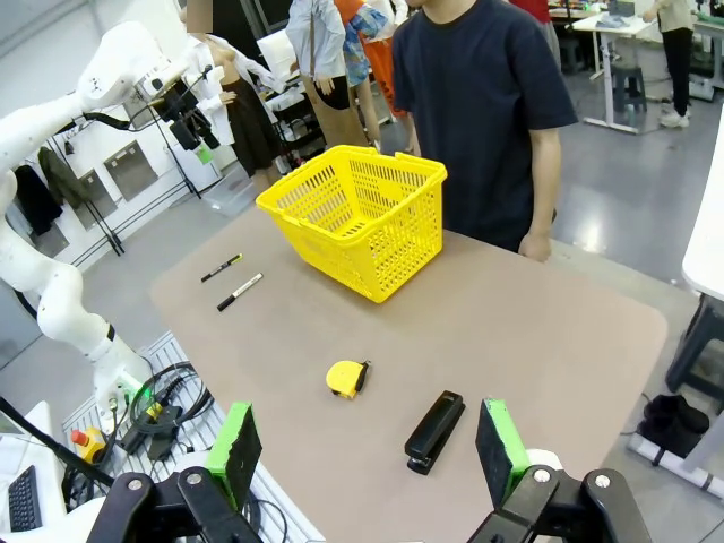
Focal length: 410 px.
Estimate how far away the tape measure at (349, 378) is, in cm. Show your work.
Actual span ≈ 6.8 cm
Edges: (326, 372), (365, 382)
Span in pixels = sqrt((365 - 326)^2 + (382 - 372)^2) = 40 px
Depth = focal length * actual span / span in pixels = 410 * 6.8 / 40 = 69.7 cm
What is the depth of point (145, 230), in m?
4.022
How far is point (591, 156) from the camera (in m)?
2.611
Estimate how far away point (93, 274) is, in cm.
369.6
